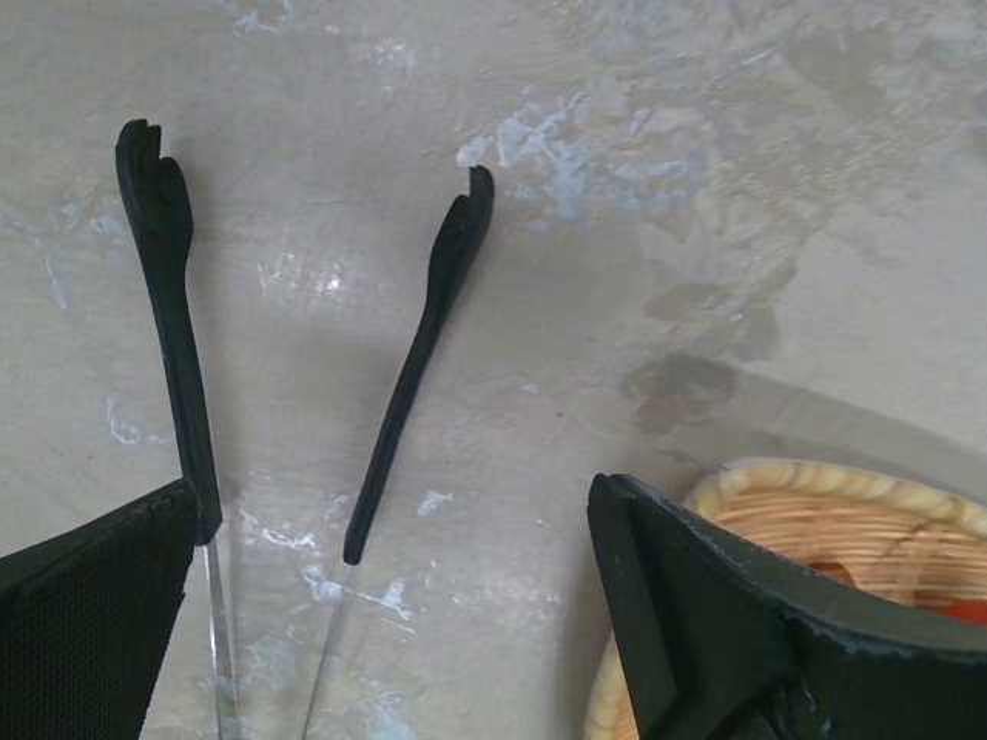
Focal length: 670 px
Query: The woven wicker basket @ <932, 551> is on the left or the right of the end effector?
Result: right
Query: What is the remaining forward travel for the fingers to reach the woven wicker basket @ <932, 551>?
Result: 17 millimetres
